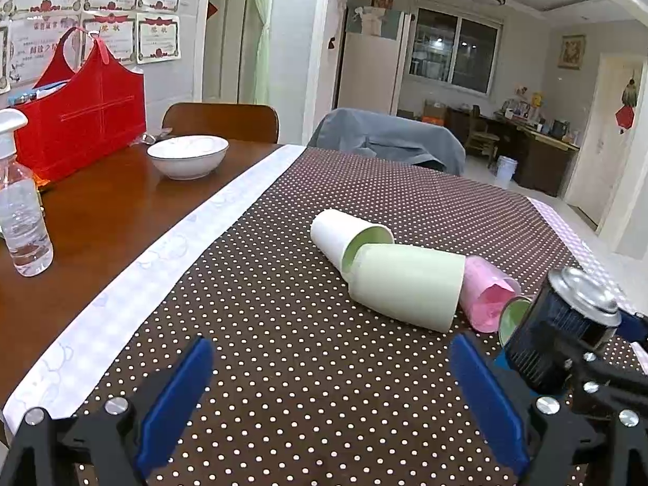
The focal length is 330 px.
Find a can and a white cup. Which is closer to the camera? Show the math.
Can: at (580, 307), depth ≈ 14.6 cm
White cup: at (337, 233), depth ≈ 35.5 cm
Comparison: 14.6 < 35.5
Closer: can
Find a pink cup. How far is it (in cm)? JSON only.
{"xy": [486, 288], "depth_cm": 29.5}
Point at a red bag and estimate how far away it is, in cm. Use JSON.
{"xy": [94, 116], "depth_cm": 59.5}
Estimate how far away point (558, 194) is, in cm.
340.3
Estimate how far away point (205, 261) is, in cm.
36.3
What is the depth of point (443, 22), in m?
3.782
